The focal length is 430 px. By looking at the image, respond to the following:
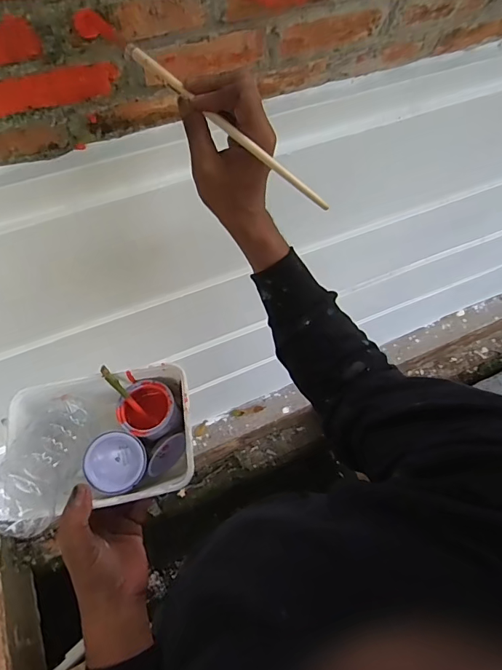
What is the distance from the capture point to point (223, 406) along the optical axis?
1695mm

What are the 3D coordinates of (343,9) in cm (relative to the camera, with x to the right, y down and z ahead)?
(11.7, -40.9, 54.1)

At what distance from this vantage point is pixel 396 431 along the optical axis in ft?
1.11

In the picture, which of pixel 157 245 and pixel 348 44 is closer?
pixel 348 44

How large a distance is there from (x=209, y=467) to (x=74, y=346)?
3.511 ft

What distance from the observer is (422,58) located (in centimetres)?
66.5

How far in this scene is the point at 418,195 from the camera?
65.15 inches

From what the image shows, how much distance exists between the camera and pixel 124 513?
45.7 cm

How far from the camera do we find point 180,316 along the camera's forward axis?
34.58 inches

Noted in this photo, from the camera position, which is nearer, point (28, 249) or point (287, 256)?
point (287, 256)

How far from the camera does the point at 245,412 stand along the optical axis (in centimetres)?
171.4

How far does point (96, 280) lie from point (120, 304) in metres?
0.07

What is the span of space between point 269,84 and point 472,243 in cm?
100.6

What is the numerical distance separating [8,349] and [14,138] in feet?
1.40

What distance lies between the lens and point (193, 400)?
1603 mm

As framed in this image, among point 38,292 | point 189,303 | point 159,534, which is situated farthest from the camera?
point 159,534

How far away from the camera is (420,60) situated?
26.22 inches

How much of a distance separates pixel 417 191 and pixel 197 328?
46.93 inches

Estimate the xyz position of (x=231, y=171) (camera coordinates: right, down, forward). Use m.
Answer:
(-0.017, -0.148, 0.390)

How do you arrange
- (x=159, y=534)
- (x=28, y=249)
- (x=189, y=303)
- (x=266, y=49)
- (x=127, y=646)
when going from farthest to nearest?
1. (x=159, y=534)
2. (x=189, y=303)
3. (x=28, y=249)
4. (x=266, y=49)
5. (x=127, y=646)

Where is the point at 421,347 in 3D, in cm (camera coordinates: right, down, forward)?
(74.7, 5.6, 188.0)

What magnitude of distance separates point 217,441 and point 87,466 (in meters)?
1.33

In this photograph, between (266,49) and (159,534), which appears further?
(159,534)
